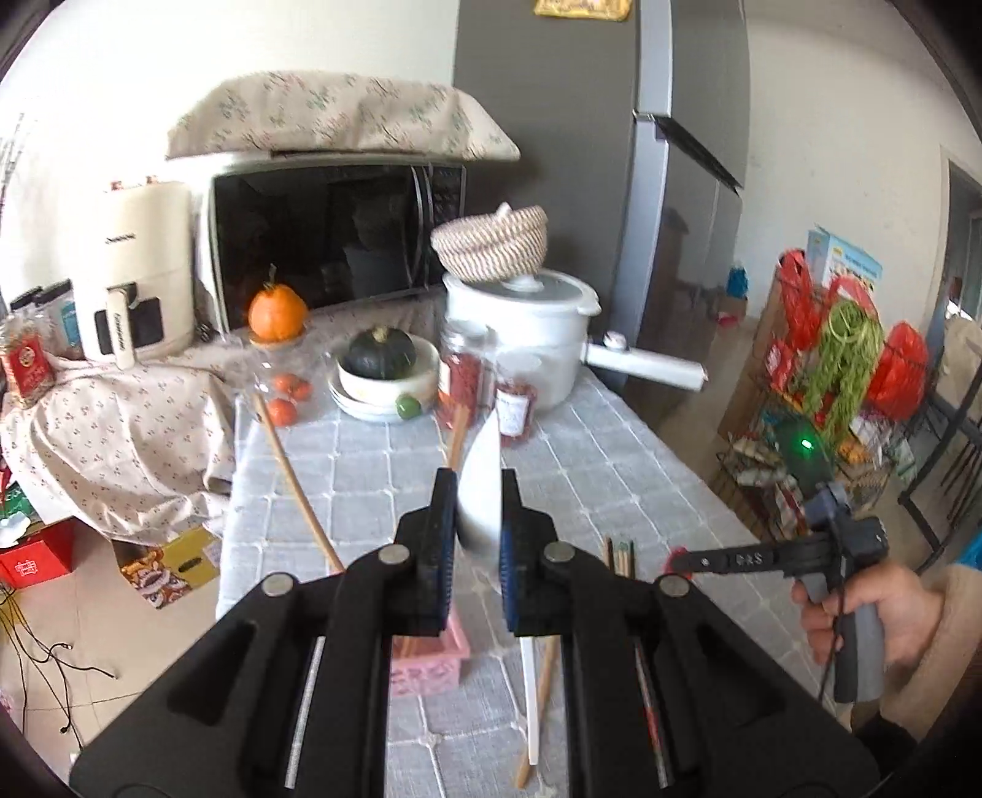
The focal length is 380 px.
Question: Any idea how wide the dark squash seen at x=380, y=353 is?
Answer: 97 millimetres.

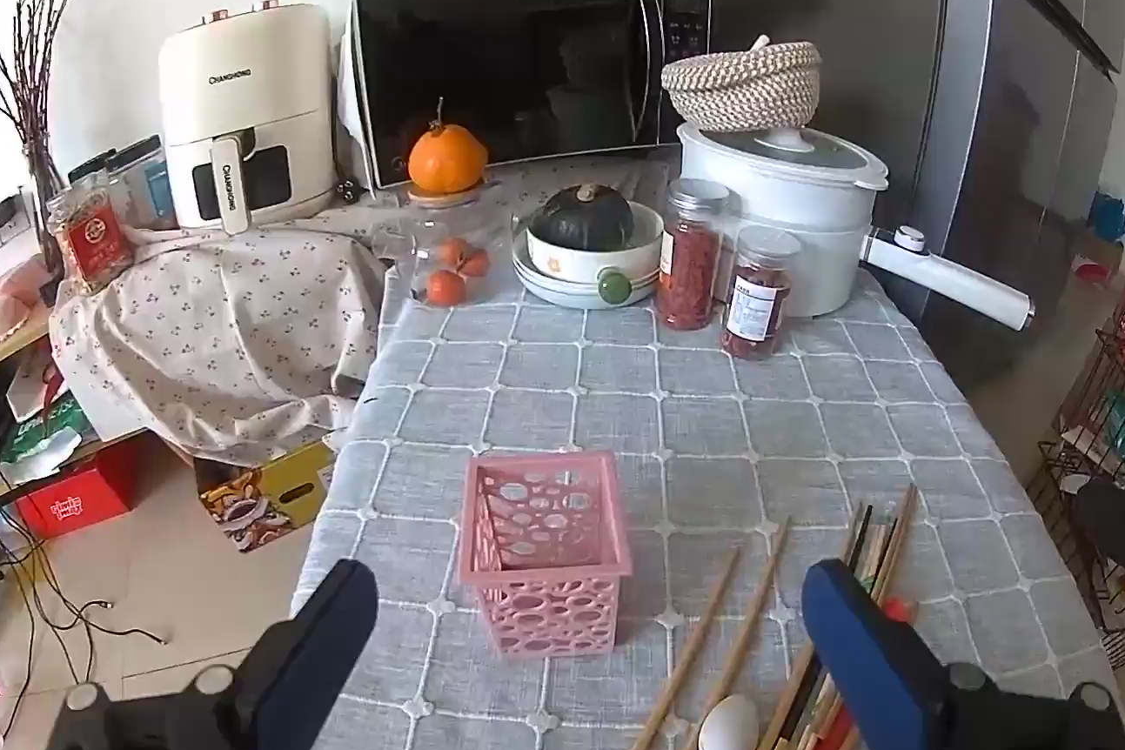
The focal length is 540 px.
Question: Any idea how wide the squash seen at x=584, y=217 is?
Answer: 101 millimetres.

